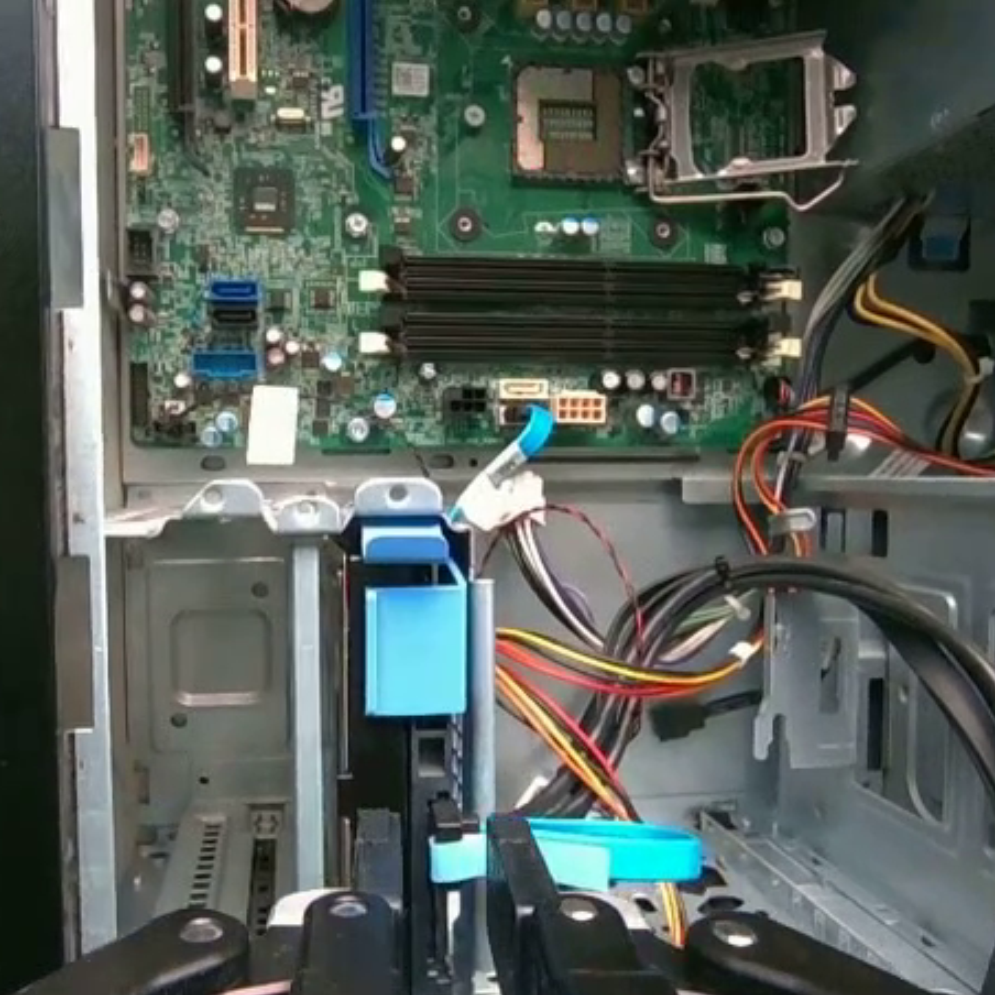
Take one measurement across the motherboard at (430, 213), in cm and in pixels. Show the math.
Actual size ≈ 24.1 cm
Edges: (126, 213), (789, 213)
Size in the image = 789 − 126 = 663 px
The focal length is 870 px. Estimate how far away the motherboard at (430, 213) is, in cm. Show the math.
Distance = focal length × actual size / size in the image = 870 × 24.1 / 663 = 31.6 cm
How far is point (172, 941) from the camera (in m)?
0.103
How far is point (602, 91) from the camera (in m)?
0.314
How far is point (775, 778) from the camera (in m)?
0.352
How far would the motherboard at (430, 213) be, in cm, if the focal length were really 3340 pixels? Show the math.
Distance = focal length × actual size / size in the image = 3340 × 24.1 / 663 = 121.4 cm
